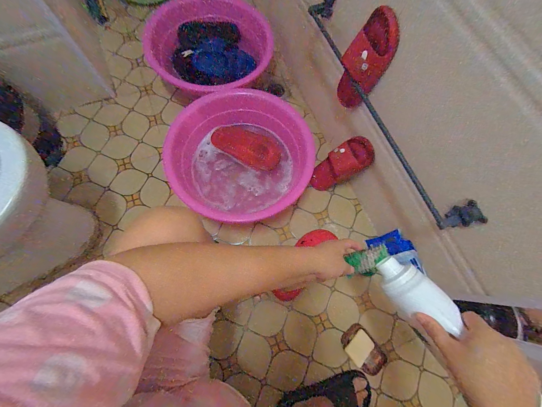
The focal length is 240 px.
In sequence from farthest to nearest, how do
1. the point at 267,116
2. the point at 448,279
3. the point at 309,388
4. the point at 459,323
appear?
the point at 267,116
the point at 309,388
the point at 448,279
the point at 459,323

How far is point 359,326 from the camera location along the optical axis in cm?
70.5

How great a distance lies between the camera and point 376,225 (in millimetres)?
814

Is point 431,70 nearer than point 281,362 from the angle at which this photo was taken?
Yes

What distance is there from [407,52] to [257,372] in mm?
862

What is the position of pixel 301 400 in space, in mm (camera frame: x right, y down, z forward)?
(84, 532, 642)

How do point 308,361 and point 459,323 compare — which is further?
point 308,361

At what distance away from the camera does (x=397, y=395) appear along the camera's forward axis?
2.160 ft

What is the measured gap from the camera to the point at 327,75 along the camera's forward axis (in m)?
0.89

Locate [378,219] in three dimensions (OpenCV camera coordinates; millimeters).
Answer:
(366, 56, 805)

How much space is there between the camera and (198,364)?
0.40 meters

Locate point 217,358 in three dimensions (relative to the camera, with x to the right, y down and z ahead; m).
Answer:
(-0.146, 0.426, 0.651)

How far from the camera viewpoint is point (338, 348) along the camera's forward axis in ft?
2.27

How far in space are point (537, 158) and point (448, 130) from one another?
0.14 meters

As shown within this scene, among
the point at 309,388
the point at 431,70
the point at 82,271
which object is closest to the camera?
the point at 82,271

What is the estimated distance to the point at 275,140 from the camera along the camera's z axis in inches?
33.74

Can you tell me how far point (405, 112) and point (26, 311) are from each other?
664mm

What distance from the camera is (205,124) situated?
0.82 meters

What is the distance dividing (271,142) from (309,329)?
62.8cm

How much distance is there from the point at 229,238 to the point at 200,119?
415mm

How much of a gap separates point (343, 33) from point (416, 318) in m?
0.69

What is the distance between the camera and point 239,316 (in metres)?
0.70

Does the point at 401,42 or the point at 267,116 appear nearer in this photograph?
the point at 401,42
